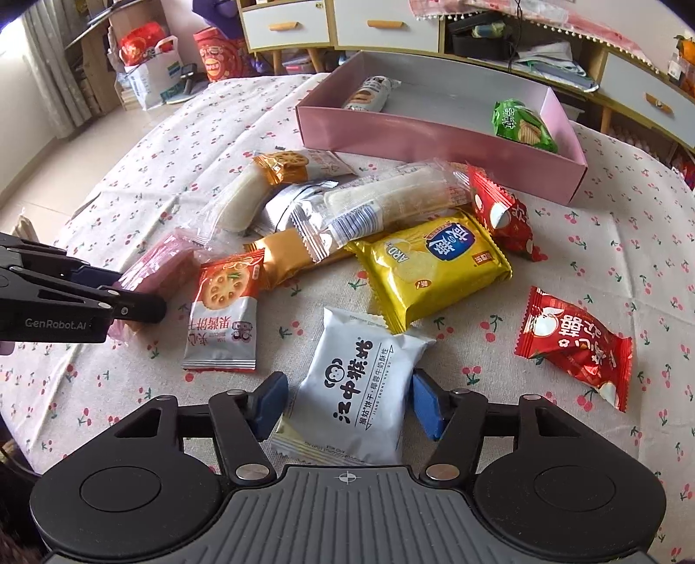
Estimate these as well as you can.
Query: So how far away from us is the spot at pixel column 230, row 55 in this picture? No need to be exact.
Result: 1.09 meters
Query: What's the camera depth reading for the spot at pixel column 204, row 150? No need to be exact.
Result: 0.31 meters
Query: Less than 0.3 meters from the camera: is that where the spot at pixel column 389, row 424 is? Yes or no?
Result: yes
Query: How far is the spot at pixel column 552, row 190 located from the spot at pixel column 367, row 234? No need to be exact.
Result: 0.17 meters
